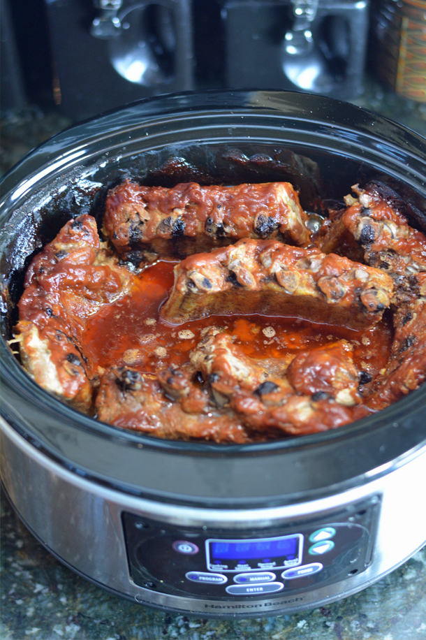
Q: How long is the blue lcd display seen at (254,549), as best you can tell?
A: Looks like 4.6 centimetres.
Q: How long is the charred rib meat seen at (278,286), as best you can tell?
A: Looks like 14.4 centimetres.
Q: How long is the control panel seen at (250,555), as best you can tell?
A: Looks like 13.3 centimetres.
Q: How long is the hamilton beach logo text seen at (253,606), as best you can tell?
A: Looks like 5.8 centimetres.
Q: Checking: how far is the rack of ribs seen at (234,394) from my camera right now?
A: About 53.0 centimetres from the camera.
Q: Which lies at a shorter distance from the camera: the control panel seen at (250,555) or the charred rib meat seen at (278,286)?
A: That's the control panel.
